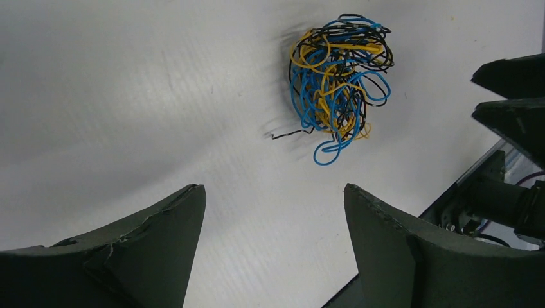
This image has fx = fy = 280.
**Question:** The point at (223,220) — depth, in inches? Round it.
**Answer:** around 8 inches

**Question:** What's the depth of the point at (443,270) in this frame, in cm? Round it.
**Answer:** around 6 centimeters

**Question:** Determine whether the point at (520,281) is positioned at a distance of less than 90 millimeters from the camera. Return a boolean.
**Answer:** true

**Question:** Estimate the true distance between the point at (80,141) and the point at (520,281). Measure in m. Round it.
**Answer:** around 0.18 meters

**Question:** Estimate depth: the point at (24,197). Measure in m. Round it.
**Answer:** around 0.14 meters

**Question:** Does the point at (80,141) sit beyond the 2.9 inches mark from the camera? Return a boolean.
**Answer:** true

